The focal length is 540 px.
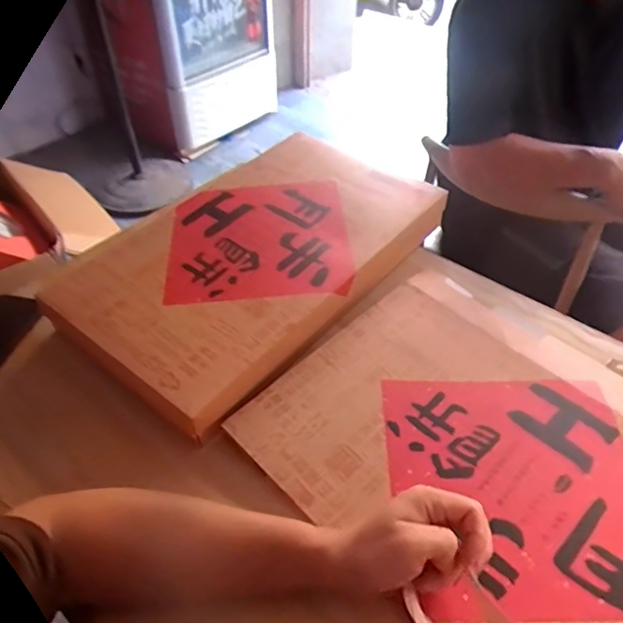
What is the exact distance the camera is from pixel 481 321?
0.652m

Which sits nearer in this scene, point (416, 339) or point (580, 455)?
point (580, 455)

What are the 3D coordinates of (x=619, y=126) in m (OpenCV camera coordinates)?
(0.627, -0.377, 1.096)

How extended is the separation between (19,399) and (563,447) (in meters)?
0.587

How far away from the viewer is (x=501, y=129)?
1029mm

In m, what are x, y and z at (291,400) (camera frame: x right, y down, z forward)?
(-0.021, 0.094, 0.570)

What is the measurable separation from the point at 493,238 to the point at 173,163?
166.8 cm

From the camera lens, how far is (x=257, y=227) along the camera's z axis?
70.4 cm

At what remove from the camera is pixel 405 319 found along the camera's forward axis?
648 millimetres

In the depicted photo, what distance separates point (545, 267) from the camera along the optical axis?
1122mm

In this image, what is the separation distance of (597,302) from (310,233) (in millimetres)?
739

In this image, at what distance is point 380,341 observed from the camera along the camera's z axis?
0.627 m

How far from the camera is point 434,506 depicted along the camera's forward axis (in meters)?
0.422

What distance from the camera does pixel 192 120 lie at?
241.8 centimetres

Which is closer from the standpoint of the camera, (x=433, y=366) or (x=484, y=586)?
(x=484, y=586)

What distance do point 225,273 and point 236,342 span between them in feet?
0.376

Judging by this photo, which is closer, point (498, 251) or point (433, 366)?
point (433, 366)

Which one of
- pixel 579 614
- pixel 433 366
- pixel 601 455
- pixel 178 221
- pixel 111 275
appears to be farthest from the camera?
pixel 178 221

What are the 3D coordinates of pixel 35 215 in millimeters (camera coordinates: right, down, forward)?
(-687, -239, 1338)

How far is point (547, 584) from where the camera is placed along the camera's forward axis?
0.455 metres

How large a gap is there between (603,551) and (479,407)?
16.8cm

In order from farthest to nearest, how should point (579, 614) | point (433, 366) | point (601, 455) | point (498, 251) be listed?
point (498, 251) > point (433, 366) > point (601, 455) > point (579, 614)

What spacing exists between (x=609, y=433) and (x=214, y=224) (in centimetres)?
52.1
